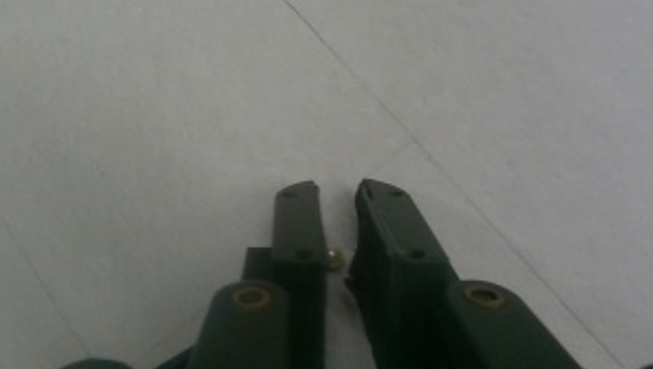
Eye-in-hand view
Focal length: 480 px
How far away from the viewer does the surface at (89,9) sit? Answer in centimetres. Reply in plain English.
The z-distance from the camera to the surface at (89,9) is 12.8 cm.
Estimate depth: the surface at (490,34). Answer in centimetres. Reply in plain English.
The z-distance from the camera to the surface at (490,34) is 12.5 cm.
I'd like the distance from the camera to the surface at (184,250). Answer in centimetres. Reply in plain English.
The range from the camera to the surface at (184,250) is 11.3 cm.
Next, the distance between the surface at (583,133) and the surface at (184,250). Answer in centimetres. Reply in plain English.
The surface at (583,133) and the surface at (184,250) are 10.0 cm apart.
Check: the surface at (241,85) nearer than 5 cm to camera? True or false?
false
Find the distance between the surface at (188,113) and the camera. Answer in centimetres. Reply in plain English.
The depth of the surface at (188,113) is 12.1 cm.
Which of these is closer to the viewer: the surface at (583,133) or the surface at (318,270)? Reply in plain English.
Comparing the surface at (583,133) with the surface at (318,270), the nearer to the camera is the surface at (318,270).
